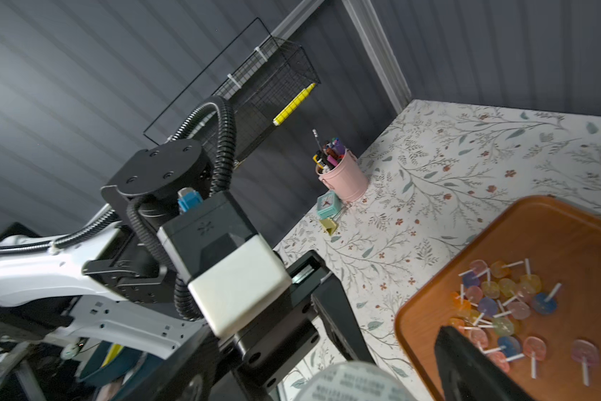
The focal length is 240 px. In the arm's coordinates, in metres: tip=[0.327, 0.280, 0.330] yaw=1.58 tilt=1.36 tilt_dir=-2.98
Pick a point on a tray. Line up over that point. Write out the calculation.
Tray: pixel (555, 222)
Going straight down, the gripper lands: below the picture
Offset right in the picture ≈ 0.181 m
Offset up in the picture ≈ 0.204 m
Picture right, in the arm's axes = (cos(yaw), sin(yaw)) = (cos(1.58), sin(1.58)) = (-0.009, 1.000)
Picture up, in the arm's axes = (-sin(yaw), cos(yaw)) = (-1.000, -0.009)
Move = offset right × picture right + offset up × picture up = 0.181 × (-0.009, 1.000) + 0.204 × (-1.000, -0.009) = (-0.206, 0.179) m
Target = tip + move = (0.327, 0.280) + (-0.206, 0.179) = (0.121, 0.459) m
Length of the move = √((-0.206)² + 0.179²) = 0.273 m
Lined up already (within 0.02 m)? 0.273 ≥ 0.02, so no
